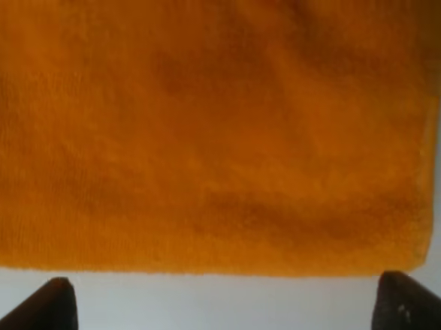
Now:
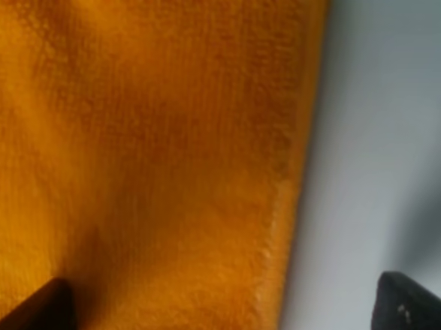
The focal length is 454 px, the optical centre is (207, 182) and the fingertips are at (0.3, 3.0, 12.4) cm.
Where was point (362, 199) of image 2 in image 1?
out of view
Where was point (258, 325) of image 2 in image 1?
[421, 200]
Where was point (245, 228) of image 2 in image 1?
[408, 134]
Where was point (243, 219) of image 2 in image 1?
[407, 127]
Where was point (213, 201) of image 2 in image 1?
[387, 114]
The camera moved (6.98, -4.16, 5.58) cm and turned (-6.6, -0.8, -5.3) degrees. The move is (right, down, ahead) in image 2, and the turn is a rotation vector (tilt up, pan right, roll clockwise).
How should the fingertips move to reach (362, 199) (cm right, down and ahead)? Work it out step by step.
In image 1: out of view, so can't triangulate
Depth by eye ≈ 11.3 cm
Right of the camera = (x - centre x) × depth / focal length = (362 - 207) × 11.3 / 454 = 3.9 cm
Down from the camera = (y - centre y) × depth / focal length = (199 - 182) × 11.3 / 454 = 0.4 cm
Offset = (right, down, depth) - fingertips = (3.9, 0.4, 11.3) - (0.3, 3.0, 12.4) = (3.6, -2.6, -1.1) cm
Would closing now pinch that exact spot? no
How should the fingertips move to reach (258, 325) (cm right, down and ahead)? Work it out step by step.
In image 1: (421, 200)
Lens distortion: small
Corrected for the turn = (421, 200) rotated by (6.6, 0.8, 5.3) degrees = (429, 168)
Parallax in x = 429 - 258 = 171 px
Pixels from centre = 429 - 207 = 222 px
Depth = (focal length × move right - pixels from centre × move ahead) / parallax = (454 × 6.98 - 222 × 5.58) / 171 = (3168.92 - 1238.76) / 171 = 1930.16 / 171 = 11.3 cm
Right of the camera = (x - centre x) × depth / focal length = (258 - 207) × 11.3 / 454 = 1.3 cm
Down from the camera = (y - centre y) × depth / focal length = (325 - 182) × 11.3 / 454 = 3.6 cm
Offset = (right, down, depth) - fingertips = (1.3, 3.6, 11.3) - (0.3, 3.0, 12.4) = (1.0, 0.6, -1.1) cm
Would closing now pinch that exact spot? yes
